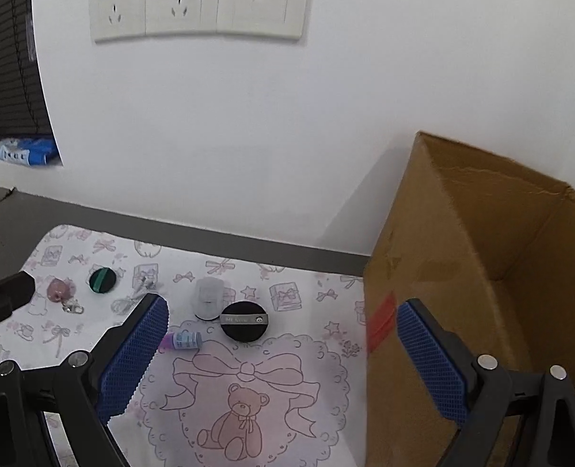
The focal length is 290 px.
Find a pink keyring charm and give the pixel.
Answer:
[60, 291]

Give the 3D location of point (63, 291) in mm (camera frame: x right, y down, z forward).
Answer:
(-301, 83, 307)

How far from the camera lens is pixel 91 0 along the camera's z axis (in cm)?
19.8

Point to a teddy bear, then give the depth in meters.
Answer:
(243, 423), 0.256 meters

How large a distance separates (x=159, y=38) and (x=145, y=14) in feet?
0.11

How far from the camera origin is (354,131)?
30.5cm

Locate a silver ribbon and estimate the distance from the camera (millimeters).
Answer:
[243,320], 329 millimeters

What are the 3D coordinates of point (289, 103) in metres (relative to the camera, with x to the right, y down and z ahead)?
(0.003, -0.138, 0.292)

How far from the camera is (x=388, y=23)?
0.707 feet

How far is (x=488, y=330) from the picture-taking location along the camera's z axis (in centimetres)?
12.0

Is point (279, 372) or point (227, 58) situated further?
point (279, 372)

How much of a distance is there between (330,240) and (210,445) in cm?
31.7

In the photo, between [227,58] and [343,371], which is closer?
[227,58]

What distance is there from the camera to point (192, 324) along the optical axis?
33.0 cm

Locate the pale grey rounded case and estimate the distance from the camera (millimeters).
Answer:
[209,297], 344 millimeters

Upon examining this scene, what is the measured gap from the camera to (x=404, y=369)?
0.706ft

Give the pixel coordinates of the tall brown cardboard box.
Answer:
(493, 297)

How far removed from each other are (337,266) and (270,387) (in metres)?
0.20

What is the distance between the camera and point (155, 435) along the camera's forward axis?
0.23 meters

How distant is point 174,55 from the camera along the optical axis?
25.9 cm

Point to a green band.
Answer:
(99, 280)

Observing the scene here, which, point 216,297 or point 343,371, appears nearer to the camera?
point 343,371

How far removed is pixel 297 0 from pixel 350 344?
1.244 feet
